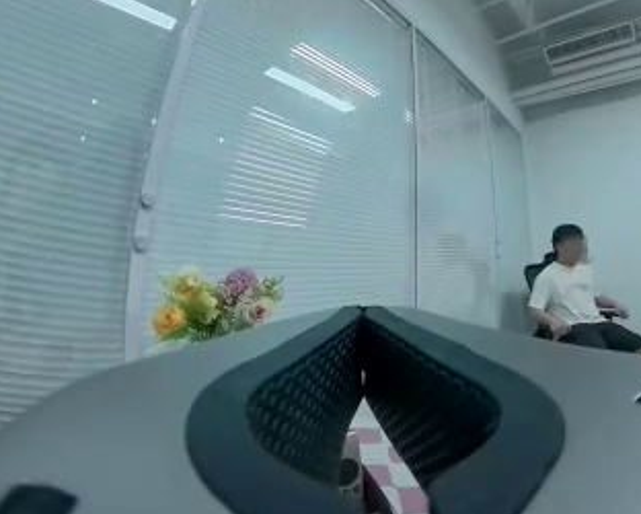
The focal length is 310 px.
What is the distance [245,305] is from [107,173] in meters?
0.41

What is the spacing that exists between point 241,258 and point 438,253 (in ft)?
3.36

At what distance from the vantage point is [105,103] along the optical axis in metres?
0.57

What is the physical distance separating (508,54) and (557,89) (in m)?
0.71

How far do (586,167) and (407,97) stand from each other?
2404 millimetres

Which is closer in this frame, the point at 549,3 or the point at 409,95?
the point at 409,95

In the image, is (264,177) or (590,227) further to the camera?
(590,227)

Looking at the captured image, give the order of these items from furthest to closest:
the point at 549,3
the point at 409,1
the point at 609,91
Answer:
the point at 609,91 > the point at 549,3 > the point at 409,1

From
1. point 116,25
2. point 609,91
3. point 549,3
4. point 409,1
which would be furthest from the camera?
point 609,91

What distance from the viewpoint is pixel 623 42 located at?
1.51 metres

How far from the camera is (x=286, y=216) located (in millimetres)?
910

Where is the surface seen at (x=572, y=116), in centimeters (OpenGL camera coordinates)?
(260.3, 129.2, -234.5)

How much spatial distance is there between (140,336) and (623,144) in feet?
12.13

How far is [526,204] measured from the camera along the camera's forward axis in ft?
8.73

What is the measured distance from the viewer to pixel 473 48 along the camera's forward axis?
6.143 ft

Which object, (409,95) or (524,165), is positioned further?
(524,165)

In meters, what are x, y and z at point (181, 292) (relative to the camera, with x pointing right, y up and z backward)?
(-0.248, -0.072, -0.564)

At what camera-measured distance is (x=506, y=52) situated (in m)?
2.46

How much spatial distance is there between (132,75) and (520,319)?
310.3cm

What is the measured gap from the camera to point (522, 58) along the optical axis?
247.2 cm

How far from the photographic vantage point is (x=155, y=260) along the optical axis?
0.69 metres

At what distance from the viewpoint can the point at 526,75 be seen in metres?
2.48

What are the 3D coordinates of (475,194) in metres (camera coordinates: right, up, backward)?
(0.984, 0.360, -1.797)
